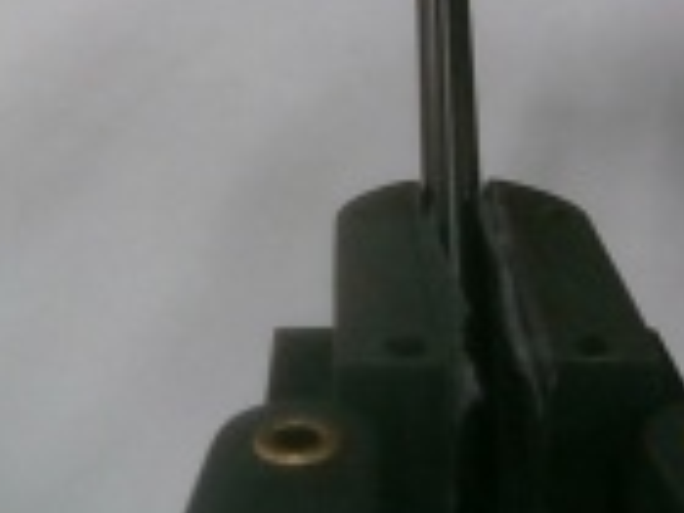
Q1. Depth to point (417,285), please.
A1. About 86 mm.

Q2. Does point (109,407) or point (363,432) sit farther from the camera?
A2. It's point (109,407).

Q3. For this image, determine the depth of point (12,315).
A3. Approximately 259 mm.

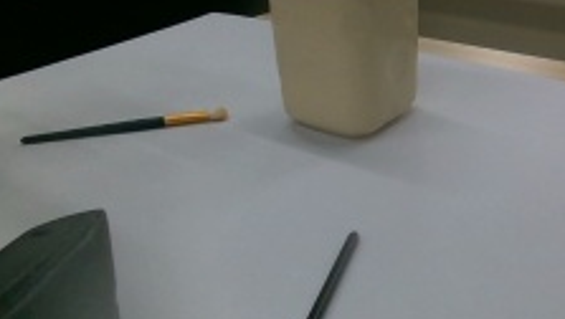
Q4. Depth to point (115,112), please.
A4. About 481 mm.

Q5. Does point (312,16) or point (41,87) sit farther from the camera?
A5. It's point (41,87).

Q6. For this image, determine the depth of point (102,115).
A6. Approximately 480 mm.

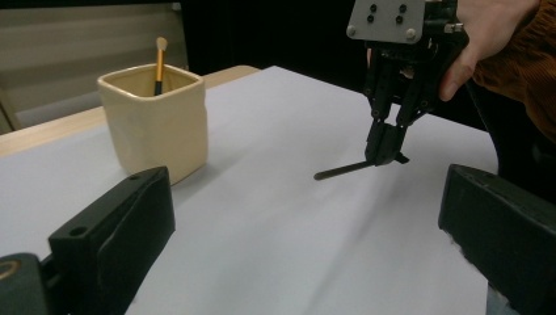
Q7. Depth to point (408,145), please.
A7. About 448 mm.

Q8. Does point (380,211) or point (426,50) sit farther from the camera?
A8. It's point (380,211).

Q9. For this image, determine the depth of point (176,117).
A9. Approximately 277 mm.

